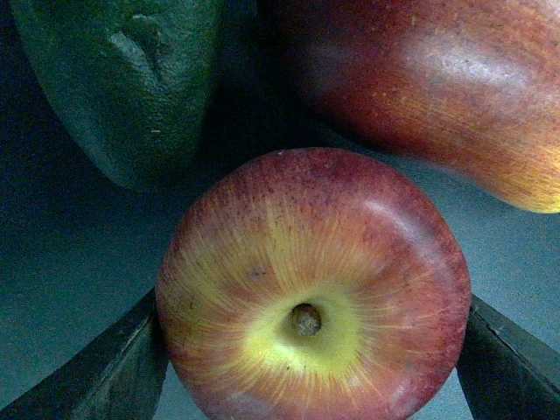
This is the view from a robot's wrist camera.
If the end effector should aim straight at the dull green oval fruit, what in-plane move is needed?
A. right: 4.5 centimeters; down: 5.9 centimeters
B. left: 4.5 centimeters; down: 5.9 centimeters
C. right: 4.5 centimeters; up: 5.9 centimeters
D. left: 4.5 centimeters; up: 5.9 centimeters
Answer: D.
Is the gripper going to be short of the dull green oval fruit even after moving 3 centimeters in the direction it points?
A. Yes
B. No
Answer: B.
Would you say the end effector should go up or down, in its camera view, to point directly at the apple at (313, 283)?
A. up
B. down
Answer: A.
